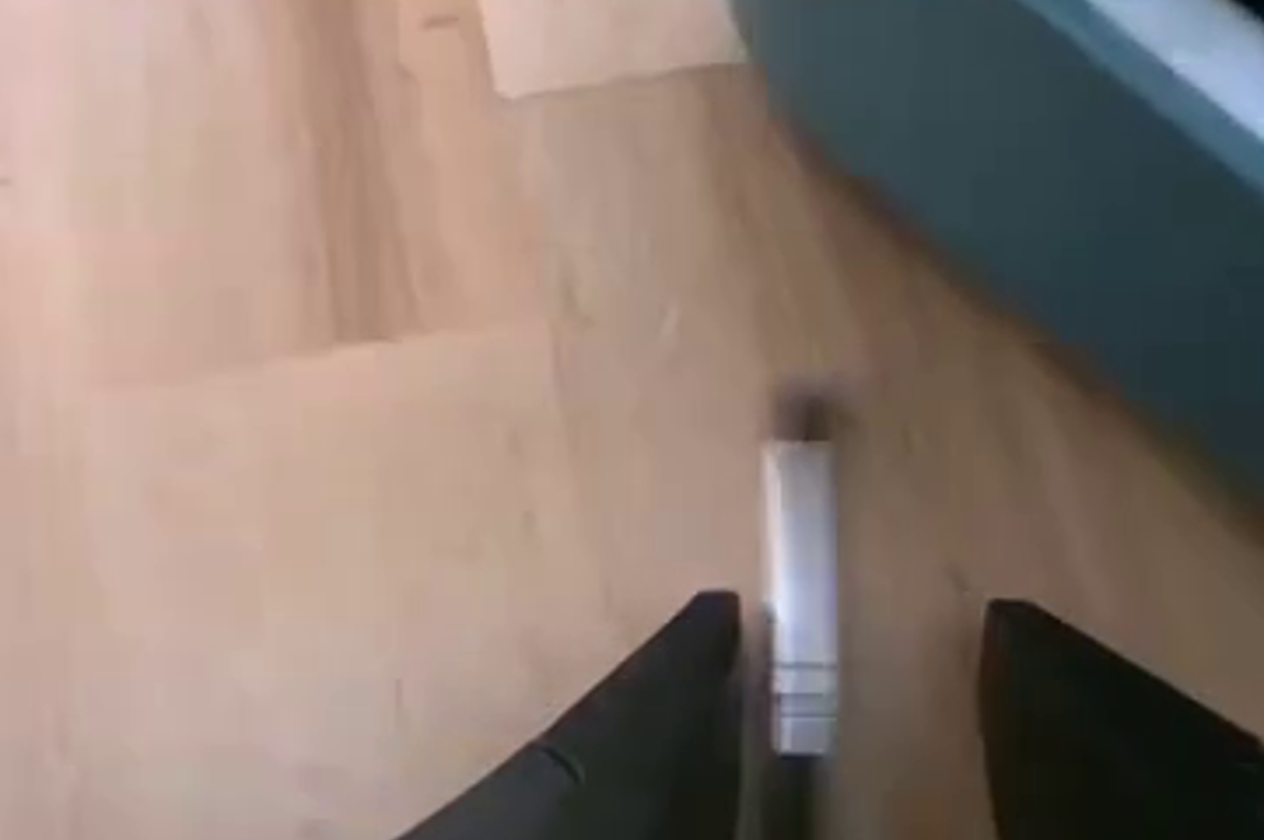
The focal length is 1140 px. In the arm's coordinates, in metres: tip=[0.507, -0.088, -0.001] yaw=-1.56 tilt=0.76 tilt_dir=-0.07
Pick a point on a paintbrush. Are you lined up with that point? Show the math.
Paintbrush: pixel (800, 600)
Going straight down, the gripper lands at: (876, 727)
Offset right in the image ≈ -0.008 m
Offset up in the image ≈ 0.012 m
Image right, in the arm's axes = (cos(yaw), sin(yaw)) = (cos(-1.56), sin(-1.56)) = (0.011, -1.000)
Image up, in the arm's axes = (-sin(yaw), cos(yaw)) = (1.000, 0.011)
Move = offset right · image right + offset up · image up = -0.008 · (0.011, -1.000) + 0.012 · (1.000, 0.011) = (0.012, 0.008) m
Target = tip + move = (0.507, -0.088) + (0.012, 0.008) = (0.519, -0.080) m
Length of the move = √(0.012² + 0.008²) = 0.014 m
Lined up (within 0.02 m)? 0.014 < 0.02, so yes
